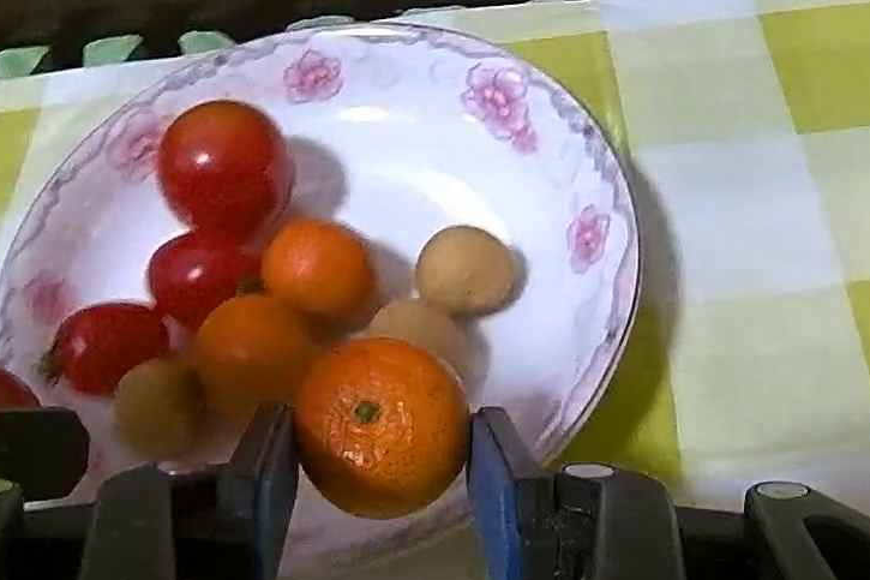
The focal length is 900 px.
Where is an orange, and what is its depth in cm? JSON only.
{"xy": [382, 428], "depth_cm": 13.6}
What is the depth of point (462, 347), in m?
0.22
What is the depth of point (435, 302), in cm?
23.6
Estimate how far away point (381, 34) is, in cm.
28.9
